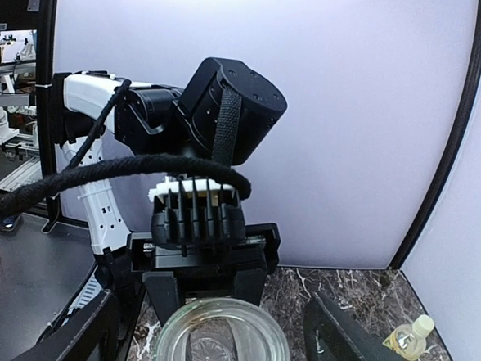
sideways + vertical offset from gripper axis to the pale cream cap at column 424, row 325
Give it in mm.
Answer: 290 mm to the right and 223 mm down
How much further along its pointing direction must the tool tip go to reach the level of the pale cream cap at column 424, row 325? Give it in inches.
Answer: about 3.2 in
